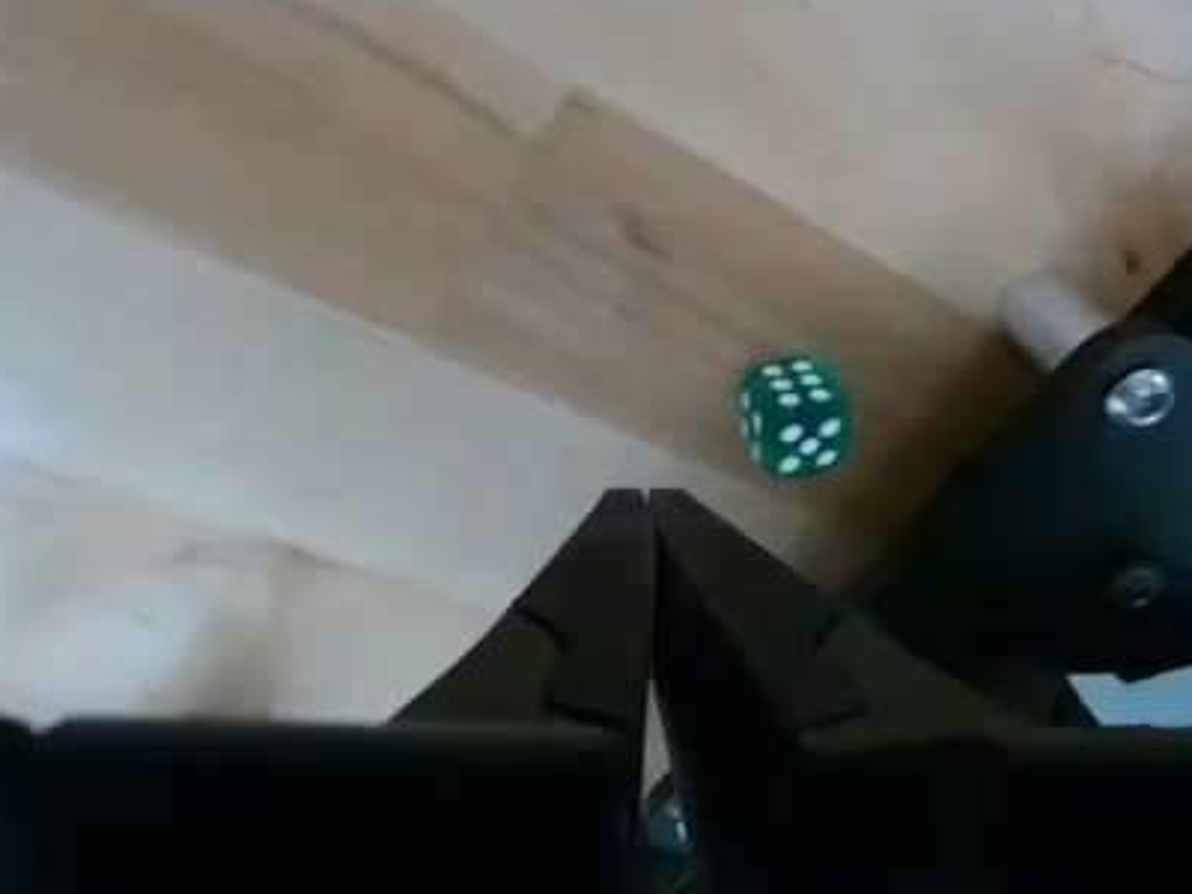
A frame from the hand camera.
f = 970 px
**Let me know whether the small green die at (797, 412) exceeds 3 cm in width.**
No.

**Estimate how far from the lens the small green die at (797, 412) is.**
Around 15.1 cm.

